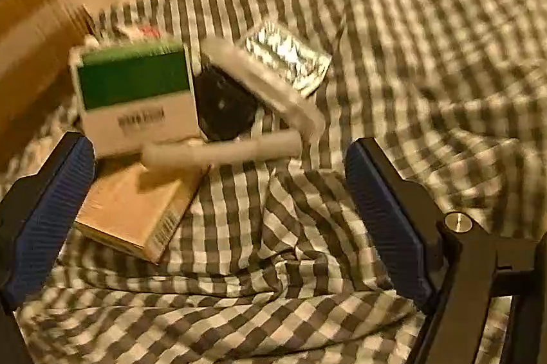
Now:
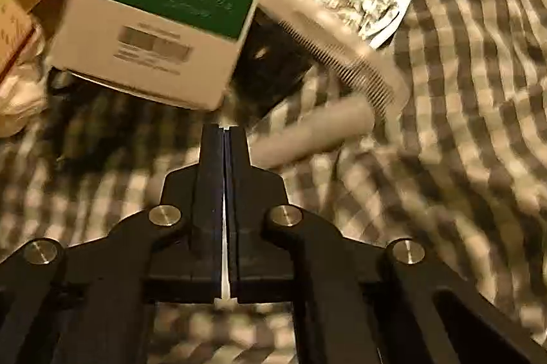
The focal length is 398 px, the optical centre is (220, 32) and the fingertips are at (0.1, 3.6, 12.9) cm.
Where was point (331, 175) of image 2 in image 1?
[266, 186]
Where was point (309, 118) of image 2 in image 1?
[257, 139]
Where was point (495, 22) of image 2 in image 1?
[395, 71]
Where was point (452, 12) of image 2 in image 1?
[359, 68]
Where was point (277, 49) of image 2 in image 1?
[235, 98]
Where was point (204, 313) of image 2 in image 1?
[182, 276]
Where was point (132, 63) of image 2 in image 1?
[130, 132]
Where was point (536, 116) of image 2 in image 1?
[417, 140]
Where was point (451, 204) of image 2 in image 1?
[340, 200]
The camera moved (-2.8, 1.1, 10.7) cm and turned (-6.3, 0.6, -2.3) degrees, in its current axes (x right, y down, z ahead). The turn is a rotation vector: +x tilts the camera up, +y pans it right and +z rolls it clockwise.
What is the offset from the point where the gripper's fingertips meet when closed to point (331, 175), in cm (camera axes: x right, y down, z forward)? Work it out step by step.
In image 1: (266, 186)
Lens distortion: noticeable, but triangulation still works here
With the camera's turn undone = (266, 186) rotated by (6.3, -0.6, 2.3) degrees = (255, 139)
Parallax in x = 255 - 331 = -76 px
Pixels from centre = 255 - 220 = 35 px
Depth = (focal length · move right - pixels from centre · move ahead) / parallax = (398 · (-2.8) - 35 · 10.7) / (-76) = (-1114.4 - 374.5) / (-76) = -1488.9 / (-76) = 19.6 cm
Right of the camera ≈ 5.8 cm
Down from the camera ≈ 7.5 cm
Offset = (right, down, depth) - fingertips = (5.8, 7.5, 19.6) - (0.1, 3.6, 12.9) = (5.7, 3.9, 6.7) cm
If I closed now, would that point be between the fingertips? no
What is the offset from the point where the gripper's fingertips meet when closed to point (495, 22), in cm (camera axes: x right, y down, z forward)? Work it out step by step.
In image 1: (395, 71)
Lens distortion: too large to triangulate
Estimated depth ≈ 20.0 cm
Right of the camera ≈ 16.8 cm
Down from the camera ≈ -0.7 cm
Offset = (right, down, depth) - fingertips = (16.8, -0.7, 20.0) - (0.1, 3.6, 12.9) = (16.7, -4.3, 7.1) cm
If I closed now, would that point be between the fingertips? no
